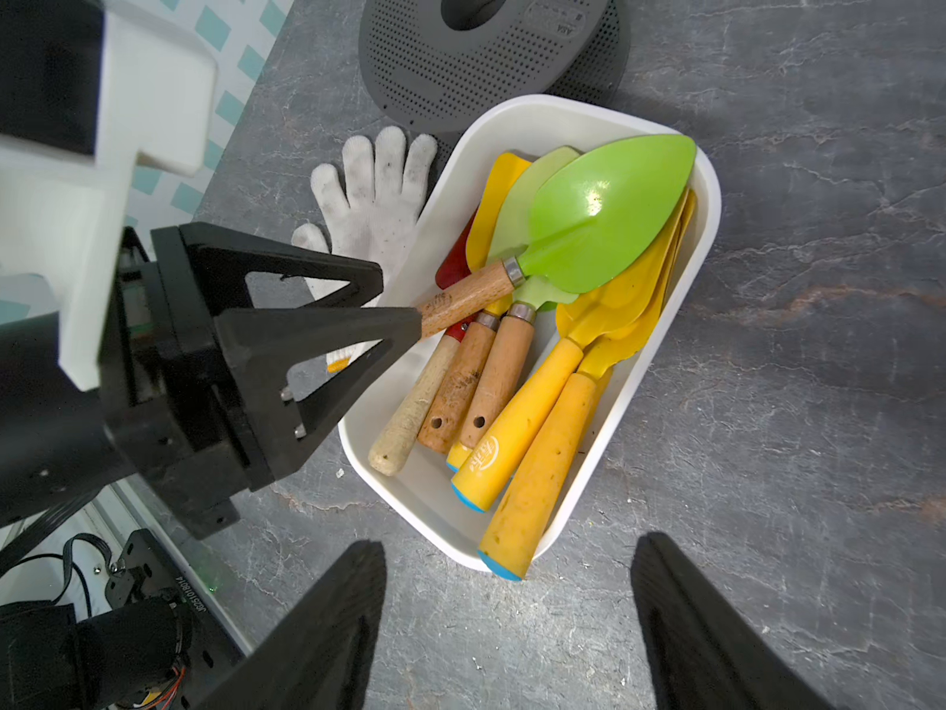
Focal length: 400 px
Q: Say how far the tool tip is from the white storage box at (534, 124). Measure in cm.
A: ~24.2 cm
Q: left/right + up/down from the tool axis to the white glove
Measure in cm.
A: 12.5 cm to the left, 2.3 cm up
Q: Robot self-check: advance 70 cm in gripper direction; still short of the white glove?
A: nope
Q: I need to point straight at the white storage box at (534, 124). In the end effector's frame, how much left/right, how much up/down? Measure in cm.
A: 1.5 cm to the right, 9.1 cm up
